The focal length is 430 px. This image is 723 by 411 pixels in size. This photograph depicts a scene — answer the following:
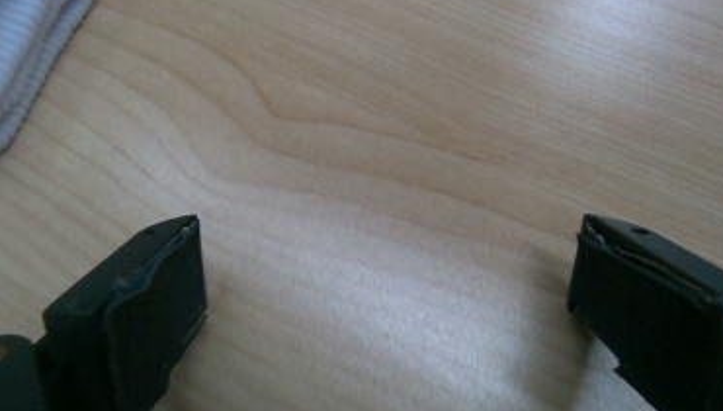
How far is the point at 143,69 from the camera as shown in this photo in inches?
5.24

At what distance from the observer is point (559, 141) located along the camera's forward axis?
0.12 meters

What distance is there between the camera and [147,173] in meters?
0.12

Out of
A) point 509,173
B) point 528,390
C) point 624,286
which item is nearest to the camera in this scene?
point 624,286

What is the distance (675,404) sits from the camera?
6.6 centimetres

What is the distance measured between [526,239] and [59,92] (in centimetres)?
14.4

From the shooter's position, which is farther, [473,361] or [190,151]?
[190,151]

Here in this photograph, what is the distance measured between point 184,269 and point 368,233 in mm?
47

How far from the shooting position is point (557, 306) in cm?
10.3

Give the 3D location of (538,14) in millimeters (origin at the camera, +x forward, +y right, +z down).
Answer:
(146, 60, -65)

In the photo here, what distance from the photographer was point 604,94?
131 mm

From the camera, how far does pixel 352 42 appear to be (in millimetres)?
139

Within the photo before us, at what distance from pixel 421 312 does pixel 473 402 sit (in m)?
0.02

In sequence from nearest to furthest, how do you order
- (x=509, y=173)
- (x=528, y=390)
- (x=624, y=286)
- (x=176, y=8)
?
(x=624, y=286)
(x=528, y=390)
(x=509, y=173)
(x=176, y=8)

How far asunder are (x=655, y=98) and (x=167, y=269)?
14.3cm

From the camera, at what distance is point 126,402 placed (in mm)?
59

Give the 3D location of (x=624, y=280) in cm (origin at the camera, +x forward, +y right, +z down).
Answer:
(7.3, 4.5, 1.3)

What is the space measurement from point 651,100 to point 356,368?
11.8cm

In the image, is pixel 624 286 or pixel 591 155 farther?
pixel 591 155

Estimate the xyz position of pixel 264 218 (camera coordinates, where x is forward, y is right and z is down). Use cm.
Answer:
(11.1, -2.5, 0.3)

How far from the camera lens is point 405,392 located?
0.09 m

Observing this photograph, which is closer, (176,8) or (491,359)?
(491,359)

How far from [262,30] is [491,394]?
127 mm
